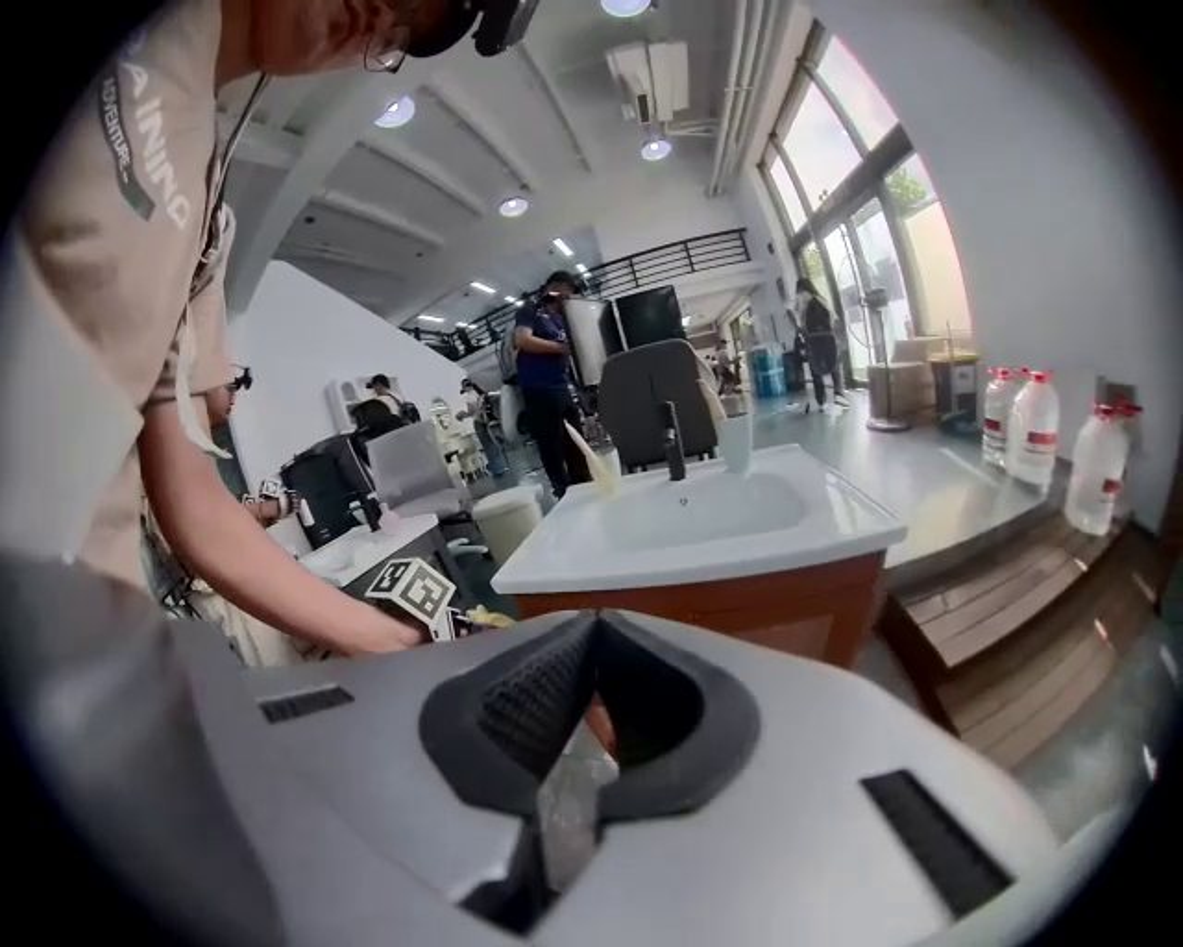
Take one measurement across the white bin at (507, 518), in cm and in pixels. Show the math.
Real span ≈ 27.4 cm
Edge pixels: (484, 536), (540, 507)
Apparent span = √((540 − 484)² + (536 − 507)²) = 63 px
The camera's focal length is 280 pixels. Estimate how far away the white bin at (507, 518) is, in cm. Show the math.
Depth = focal length × real span / apparent span = 280 × 27.4 / 63 = 121.8 cm
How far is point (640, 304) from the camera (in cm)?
140.5
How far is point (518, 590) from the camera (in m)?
0.41
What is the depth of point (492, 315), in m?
5.68
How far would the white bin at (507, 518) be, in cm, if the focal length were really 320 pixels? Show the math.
Depth = focal length × real span / apparent span = 320 × 27.4 / 63 = 139.2 cm
